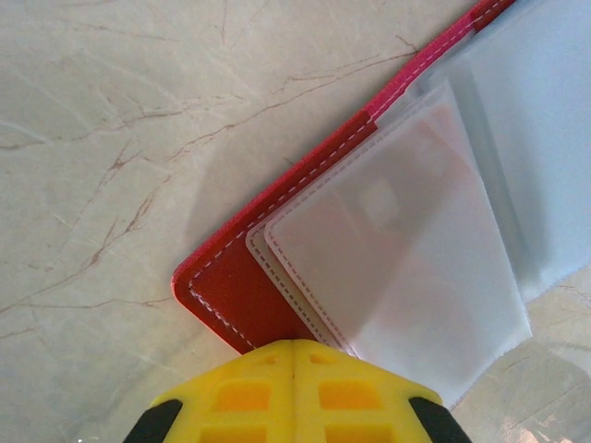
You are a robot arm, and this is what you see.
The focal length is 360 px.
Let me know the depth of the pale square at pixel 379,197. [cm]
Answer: Depth: 8.4 cm.
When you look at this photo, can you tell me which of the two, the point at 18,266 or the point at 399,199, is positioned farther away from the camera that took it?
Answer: I'd go with the point at 399,199.
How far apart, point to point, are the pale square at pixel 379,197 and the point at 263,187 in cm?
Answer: I'd say 2.7 cm.
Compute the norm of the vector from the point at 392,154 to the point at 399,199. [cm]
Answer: About 1.1 cm.
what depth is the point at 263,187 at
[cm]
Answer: 8.1 cm or so.
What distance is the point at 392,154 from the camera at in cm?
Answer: Roughly 8.4 cm from the viewpoint.
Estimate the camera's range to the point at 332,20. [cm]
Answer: The depth is 8.0 cm.
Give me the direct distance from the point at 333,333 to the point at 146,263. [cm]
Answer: About 4.7 cm.
